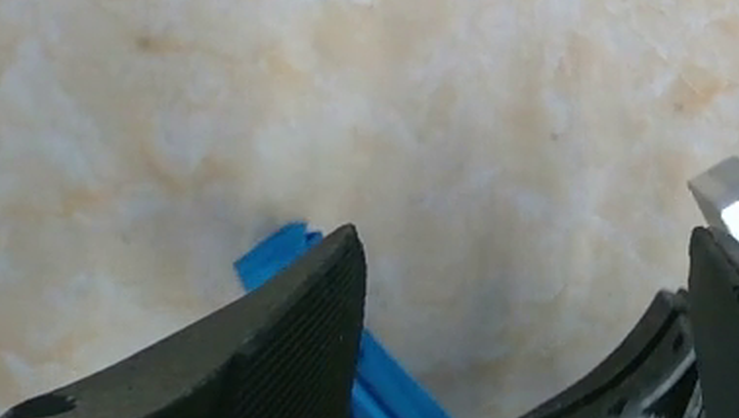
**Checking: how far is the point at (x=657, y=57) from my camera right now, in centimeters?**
49.7 centimeters

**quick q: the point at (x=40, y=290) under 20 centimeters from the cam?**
no

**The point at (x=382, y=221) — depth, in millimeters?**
414 millimeters

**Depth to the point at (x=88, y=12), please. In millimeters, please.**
370 millimeters

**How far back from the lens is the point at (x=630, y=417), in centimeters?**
29.7 centimeters

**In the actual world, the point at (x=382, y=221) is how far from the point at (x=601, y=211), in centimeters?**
13.5 centimeters

